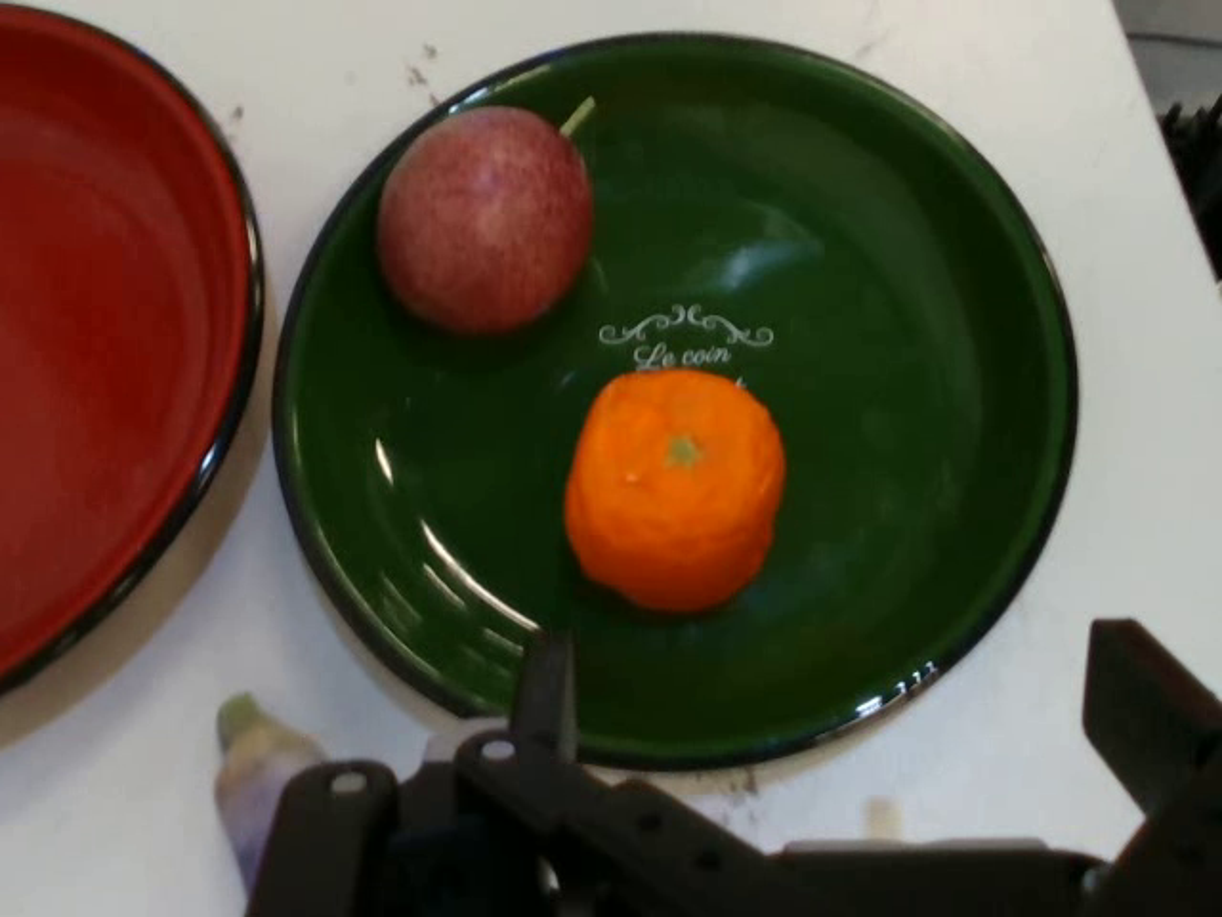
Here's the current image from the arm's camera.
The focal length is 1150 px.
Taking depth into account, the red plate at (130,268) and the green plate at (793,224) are 21cm apart.
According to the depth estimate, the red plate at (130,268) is 38cm from the camera.
